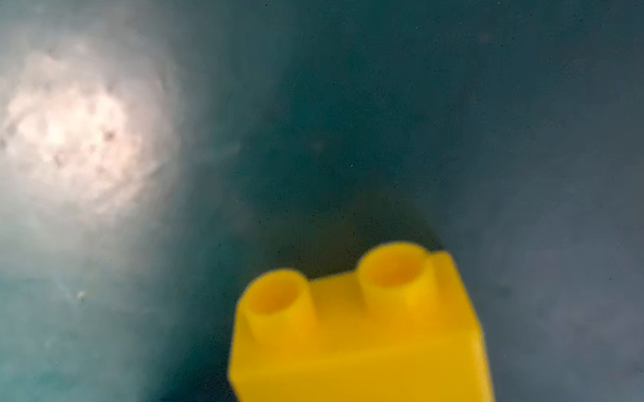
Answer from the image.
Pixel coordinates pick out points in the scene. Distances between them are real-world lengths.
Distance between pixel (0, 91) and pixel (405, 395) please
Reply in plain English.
It comes to 65 millimeters.
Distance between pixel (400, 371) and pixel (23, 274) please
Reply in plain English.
It comes to 60 millimeters.
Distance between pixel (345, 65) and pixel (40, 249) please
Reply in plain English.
It comes to 54 millimeters.
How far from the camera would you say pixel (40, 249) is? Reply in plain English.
75 millimeters or so.
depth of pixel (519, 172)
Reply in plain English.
Looks like 74 millimeters.
